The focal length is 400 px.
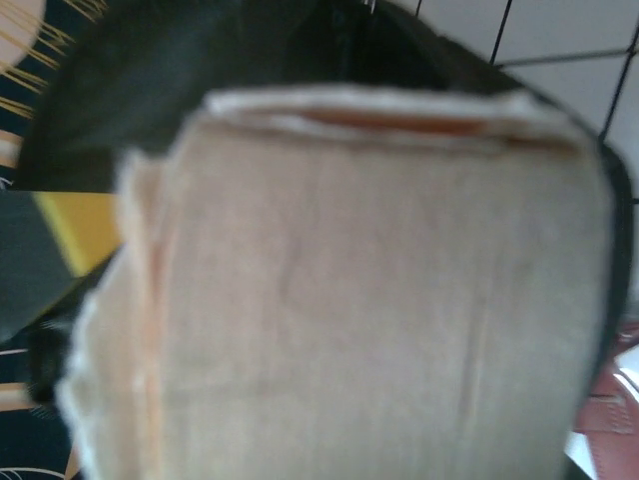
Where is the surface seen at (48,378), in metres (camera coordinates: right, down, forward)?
(-0.115, 0.057, 0.165)

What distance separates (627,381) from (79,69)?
1.092 feet

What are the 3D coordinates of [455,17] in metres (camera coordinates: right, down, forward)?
(0.131, -0.216, 0.374)

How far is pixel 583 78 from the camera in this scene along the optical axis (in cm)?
28.7

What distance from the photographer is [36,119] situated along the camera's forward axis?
158mm

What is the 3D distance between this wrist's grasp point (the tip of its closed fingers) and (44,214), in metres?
0.125

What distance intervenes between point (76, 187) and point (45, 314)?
53 millimetres

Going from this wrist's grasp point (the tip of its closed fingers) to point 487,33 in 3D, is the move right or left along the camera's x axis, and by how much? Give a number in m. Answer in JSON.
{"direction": "right", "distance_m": 0.148}

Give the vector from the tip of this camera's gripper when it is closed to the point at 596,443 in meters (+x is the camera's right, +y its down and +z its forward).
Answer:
(0.167, 0.087, 0.145)

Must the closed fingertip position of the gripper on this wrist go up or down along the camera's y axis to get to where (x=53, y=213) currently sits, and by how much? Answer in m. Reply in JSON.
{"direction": "up", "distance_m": 0.046}

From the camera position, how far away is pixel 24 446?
1.900 feet

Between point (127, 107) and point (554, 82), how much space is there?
0.302 metres

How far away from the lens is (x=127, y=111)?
175 mm

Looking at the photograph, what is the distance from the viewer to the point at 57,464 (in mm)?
622

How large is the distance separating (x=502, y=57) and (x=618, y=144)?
123 mm

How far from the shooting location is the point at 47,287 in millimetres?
148

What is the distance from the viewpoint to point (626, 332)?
0.789 ft

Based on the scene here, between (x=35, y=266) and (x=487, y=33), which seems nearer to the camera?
(x=35, y=266)

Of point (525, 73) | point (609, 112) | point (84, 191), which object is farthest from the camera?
point (525, 73)

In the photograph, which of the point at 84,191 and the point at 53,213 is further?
the point at 84,191

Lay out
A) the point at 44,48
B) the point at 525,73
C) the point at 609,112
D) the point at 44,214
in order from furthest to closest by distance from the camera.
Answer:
the point at 44,48 > the point at 525,73 > the point at 609,112 > the point at 44,214

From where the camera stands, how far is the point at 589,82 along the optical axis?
0.929 feet

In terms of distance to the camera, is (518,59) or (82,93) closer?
(82,93)

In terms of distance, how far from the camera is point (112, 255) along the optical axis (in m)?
0.163

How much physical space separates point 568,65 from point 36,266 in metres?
0.360

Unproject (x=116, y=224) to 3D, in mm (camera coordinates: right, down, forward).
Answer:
(-86, -8, 166)
